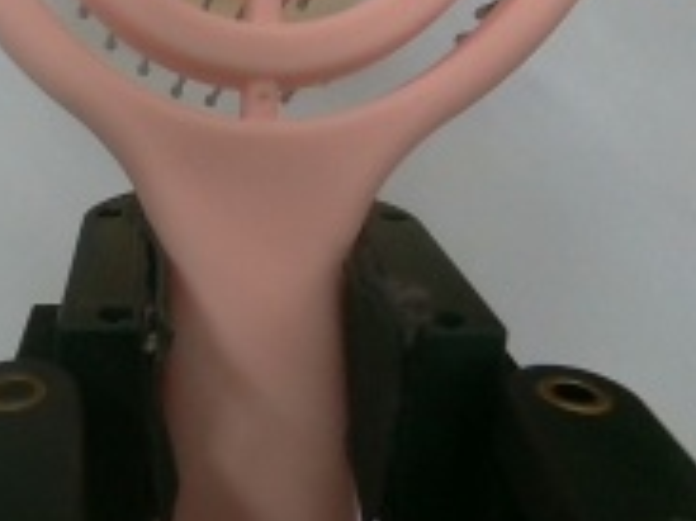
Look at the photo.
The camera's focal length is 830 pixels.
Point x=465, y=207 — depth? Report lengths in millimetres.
Roughly 258 mm.
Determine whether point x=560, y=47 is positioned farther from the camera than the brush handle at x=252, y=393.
Yes.
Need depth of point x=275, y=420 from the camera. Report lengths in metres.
Roughly 0.076 m.
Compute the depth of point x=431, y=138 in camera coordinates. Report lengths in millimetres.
Roughly 263 mm.
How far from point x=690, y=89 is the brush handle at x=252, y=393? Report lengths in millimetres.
Roughly 264 mm.
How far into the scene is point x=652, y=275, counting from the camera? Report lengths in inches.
Roughly 10.5 in.
